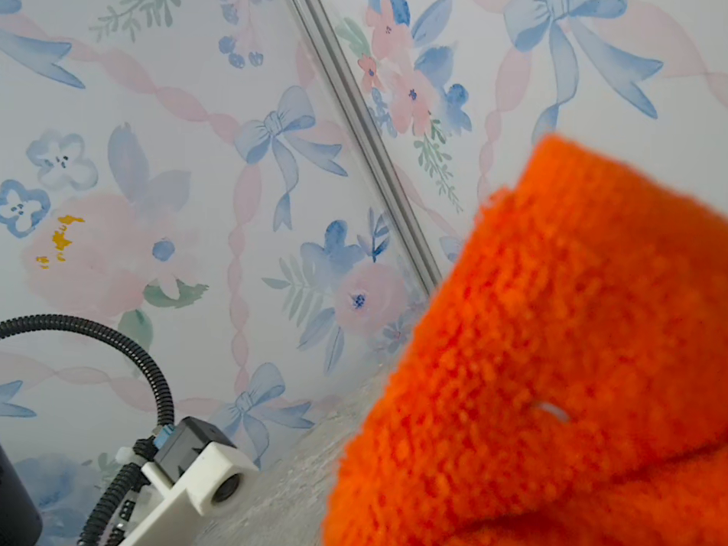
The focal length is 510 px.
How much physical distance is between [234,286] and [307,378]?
193 millimetres

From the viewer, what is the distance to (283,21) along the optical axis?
81.7cm

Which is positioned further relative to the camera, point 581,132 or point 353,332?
point 353,332

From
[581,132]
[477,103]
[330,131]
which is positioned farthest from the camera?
[330,131]

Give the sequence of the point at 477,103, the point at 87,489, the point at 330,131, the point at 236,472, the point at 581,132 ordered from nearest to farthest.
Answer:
1. the point at 236,472
2. the point at 581,132
3. the point at 477,103
4. the point at 87,489
5. the point at 330,131

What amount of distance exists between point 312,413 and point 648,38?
2.261 feet

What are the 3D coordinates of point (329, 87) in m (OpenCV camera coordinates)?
(-0.052, -0.272, 0.857)

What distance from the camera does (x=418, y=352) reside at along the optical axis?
0.214 ft

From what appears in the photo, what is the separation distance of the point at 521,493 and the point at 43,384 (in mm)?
776

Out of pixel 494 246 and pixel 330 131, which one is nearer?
pixel 494 246

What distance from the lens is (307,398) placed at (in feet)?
2.878

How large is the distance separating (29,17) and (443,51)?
494 mm

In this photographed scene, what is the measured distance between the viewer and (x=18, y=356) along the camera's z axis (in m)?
0.675

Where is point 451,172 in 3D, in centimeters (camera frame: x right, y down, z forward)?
(13.1, -13.5, 76.9)

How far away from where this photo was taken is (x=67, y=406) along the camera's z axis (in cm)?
70.5

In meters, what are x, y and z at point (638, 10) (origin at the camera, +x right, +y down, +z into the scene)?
(0.240, -0.211, 0.452)

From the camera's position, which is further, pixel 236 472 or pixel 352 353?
pixel 352 353

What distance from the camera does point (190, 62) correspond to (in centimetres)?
75.9

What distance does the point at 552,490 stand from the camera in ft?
0.189

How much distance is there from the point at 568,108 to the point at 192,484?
1.642 ft

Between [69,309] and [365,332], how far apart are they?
45.0cm

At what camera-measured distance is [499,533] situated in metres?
0.057

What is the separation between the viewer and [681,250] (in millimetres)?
58
